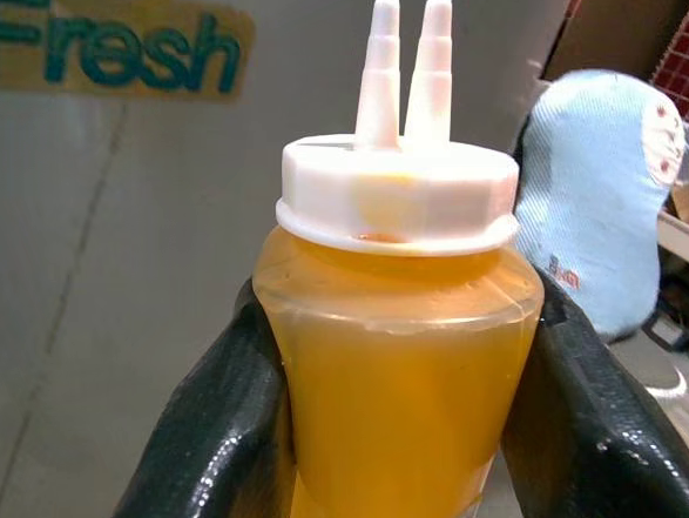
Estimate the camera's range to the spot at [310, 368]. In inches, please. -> Estimated at 2.5 inches.
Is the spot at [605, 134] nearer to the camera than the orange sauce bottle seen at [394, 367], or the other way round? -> The closer one is the orange sauce bottle seen at [394, 367].
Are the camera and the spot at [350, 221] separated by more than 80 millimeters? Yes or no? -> No.
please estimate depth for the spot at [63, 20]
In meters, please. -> Approximately 0.204 meters.
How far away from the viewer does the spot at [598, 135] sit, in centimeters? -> The depth is 81.0 centimeters.
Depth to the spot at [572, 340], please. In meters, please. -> Estimated at 0.066 meters.
